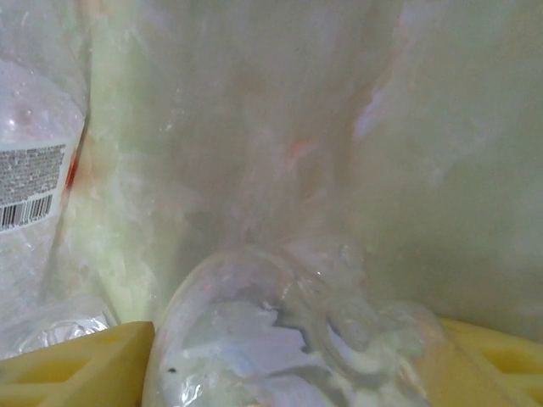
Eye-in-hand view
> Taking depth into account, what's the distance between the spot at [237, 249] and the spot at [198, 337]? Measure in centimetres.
The distance is about 3.8 centimeters.
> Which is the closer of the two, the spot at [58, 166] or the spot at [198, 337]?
The spot at [198, 337], by the look of it.
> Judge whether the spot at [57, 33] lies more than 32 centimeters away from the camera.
No.
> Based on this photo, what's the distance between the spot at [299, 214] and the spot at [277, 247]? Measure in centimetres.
About 1.3 centimeters.
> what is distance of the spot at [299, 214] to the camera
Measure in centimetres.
I'd estimate 10.2 centimeters.
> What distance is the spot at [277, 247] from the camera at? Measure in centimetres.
The spot at [277, 247] sits about 10.5 centimeters away.
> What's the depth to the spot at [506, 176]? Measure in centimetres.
Somewhere near 7.2 centimeters.
